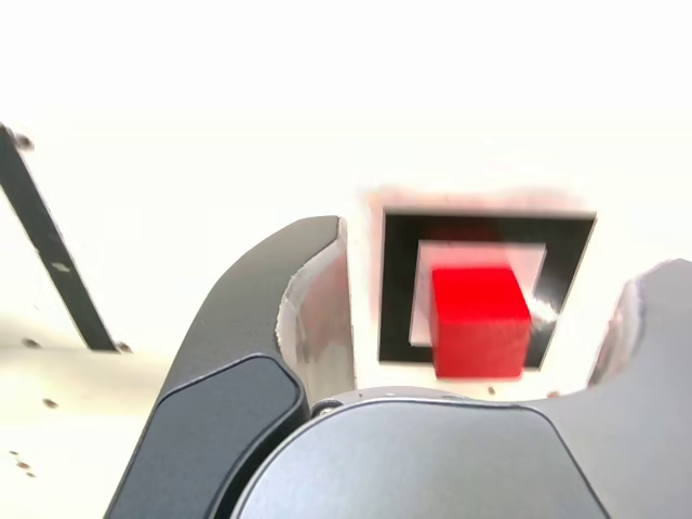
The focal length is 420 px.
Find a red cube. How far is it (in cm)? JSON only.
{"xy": [480, 320], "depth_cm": 18.4}
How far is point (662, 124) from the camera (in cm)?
16.8
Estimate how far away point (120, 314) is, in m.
0.25
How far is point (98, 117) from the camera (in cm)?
18.4
